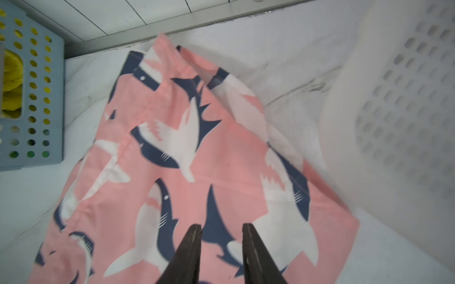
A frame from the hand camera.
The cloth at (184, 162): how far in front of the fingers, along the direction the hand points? 9.3 cm
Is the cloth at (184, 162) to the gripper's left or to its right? left
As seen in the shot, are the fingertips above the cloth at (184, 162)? no
